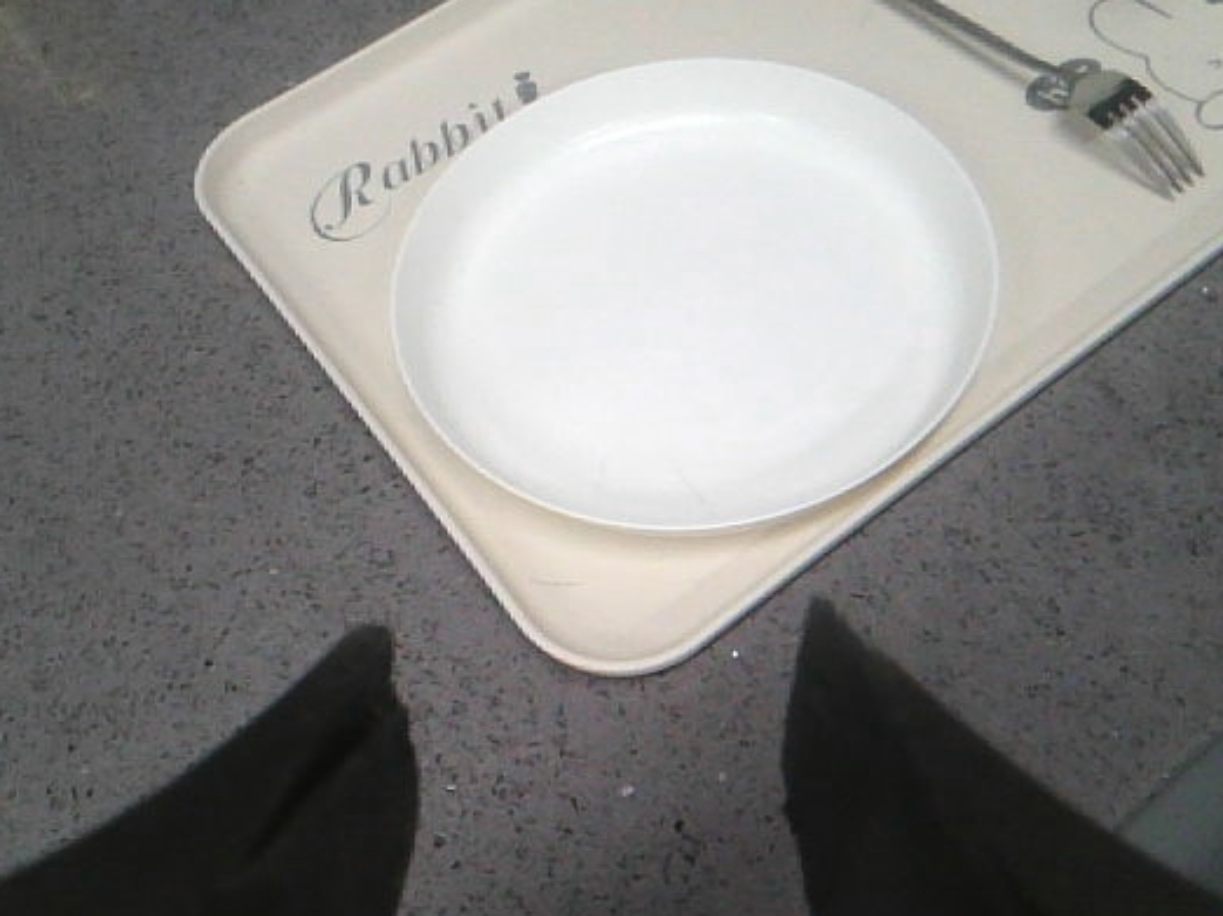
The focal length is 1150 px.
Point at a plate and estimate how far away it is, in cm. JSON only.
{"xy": [697, 286], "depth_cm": 36.5}
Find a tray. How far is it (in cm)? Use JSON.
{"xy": [312, 181], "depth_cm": 41.6}
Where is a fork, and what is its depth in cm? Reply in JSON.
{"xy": [1083, 87], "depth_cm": 38.7}
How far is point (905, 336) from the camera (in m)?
0.34
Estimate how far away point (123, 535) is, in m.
0.35
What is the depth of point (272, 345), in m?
0.38
